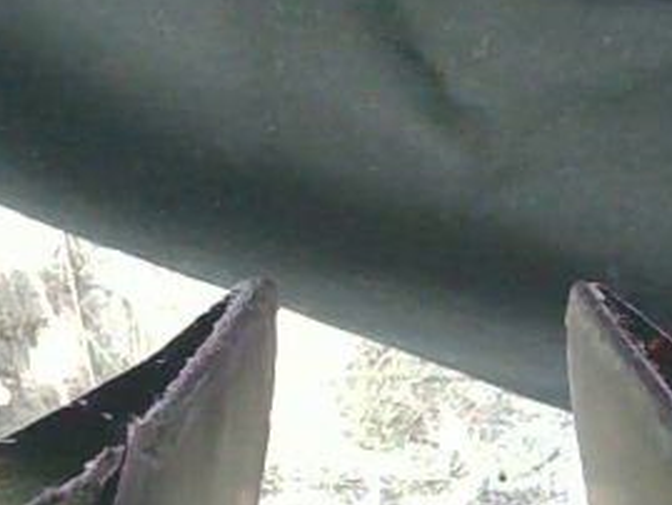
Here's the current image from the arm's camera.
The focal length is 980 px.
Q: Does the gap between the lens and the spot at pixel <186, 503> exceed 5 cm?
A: yes
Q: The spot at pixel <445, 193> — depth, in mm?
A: 219 mm
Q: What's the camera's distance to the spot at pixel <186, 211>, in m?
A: 0.232 m
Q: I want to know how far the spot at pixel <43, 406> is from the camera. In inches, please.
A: 10.9 in
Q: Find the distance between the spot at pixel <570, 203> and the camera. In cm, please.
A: 21.3 cm
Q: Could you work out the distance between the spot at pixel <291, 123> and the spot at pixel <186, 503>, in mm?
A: 130 mm
